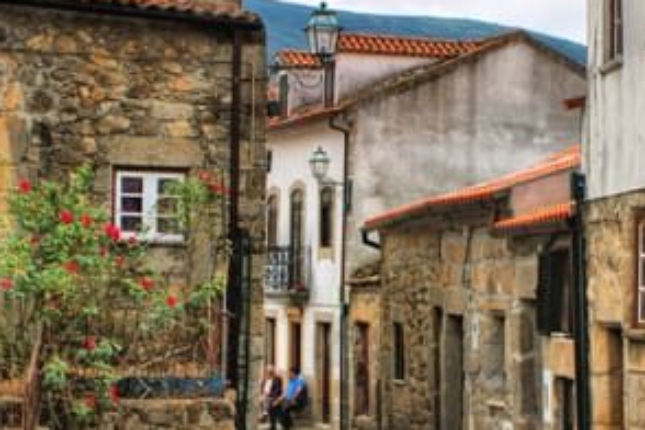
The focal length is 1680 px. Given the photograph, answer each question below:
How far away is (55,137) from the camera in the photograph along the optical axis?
1585 cm

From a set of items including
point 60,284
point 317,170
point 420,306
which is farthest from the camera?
point 317,170

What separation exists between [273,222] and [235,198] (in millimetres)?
20062

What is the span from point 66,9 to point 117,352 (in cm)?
325

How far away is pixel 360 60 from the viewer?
33.6 m

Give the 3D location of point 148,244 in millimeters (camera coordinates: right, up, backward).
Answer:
(-1627, -275, -15849)

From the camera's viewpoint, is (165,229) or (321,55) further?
(321,55)

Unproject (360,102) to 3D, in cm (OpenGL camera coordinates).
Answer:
(70, 205, -3059)

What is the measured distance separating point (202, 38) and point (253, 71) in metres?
0.59

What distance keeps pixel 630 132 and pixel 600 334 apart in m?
2.16

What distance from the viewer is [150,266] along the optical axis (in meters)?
15.9

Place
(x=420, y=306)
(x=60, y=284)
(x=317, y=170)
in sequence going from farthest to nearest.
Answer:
1. (x=317, y=170)
2. (x=420, y=306)
3. (x=60, y=284)

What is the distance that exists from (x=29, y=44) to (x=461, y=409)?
836 centimetres

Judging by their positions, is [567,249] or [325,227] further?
[325,227]

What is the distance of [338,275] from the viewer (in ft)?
105

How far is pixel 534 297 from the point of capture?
17304 millimetres

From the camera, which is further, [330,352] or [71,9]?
[330,352]

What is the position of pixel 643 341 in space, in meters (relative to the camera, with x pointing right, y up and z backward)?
(2.55, -1.00, -13.33)

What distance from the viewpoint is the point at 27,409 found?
13677 millimetres

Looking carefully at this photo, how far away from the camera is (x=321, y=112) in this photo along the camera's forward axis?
3153 cm

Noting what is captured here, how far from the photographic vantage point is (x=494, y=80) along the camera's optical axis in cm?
3049

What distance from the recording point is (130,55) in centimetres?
1604

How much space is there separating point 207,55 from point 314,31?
1050 cm
